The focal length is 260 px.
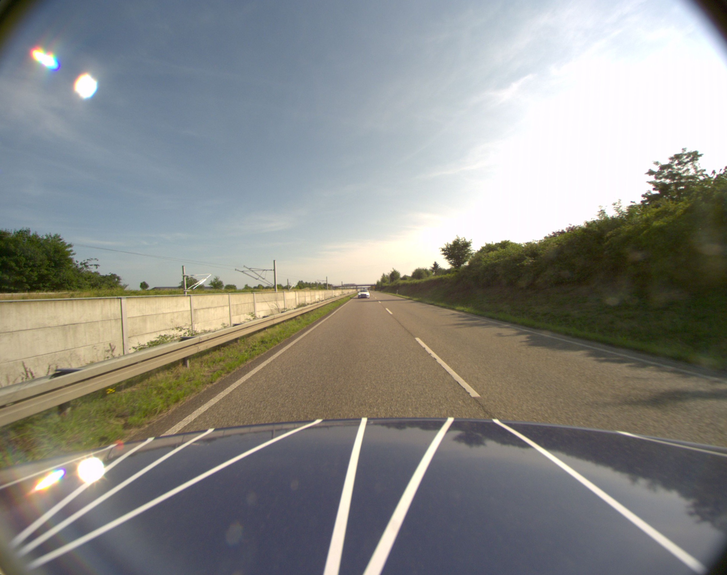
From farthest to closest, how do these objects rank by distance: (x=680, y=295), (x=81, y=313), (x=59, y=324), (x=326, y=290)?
(x=326, y=290), (x=81, y=313), (x=59, y=324), (x=680, y=295)

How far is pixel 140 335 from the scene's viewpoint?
45.1 ft

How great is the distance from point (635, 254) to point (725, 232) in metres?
2.28

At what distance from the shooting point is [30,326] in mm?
9288

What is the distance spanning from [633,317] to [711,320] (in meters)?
1.74

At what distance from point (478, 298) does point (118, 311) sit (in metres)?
22.3

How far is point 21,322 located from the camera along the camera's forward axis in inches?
357

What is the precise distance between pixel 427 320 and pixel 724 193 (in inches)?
420

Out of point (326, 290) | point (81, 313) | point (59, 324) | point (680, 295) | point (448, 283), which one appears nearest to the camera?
point (680, 295)

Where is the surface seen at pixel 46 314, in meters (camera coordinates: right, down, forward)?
(-12.21, 0.94, 9.80)

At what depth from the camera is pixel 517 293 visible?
16770 mm

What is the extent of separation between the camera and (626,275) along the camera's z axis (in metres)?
10.1

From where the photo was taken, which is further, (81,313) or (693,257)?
(81,313)

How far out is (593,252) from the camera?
1321 centimetres

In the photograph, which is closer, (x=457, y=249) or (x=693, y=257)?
(x=693, y=257)

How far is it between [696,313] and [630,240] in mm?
4956

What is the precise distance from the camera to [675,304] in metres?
7.94

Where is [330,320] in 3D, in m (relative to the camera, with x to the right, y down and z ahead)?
(-1.89, 1.64, 14.06)

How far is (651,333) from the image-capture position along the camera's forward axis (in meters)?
7.17

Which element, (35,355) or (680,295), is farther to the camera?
(35,355)

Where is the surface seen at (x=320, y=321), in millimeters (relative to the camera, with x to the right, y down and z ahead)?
(-2406, 1660, 13743)

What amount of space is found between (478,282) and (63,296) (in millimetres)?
48931

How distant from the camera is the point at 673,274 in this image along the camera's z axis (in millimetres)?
8943
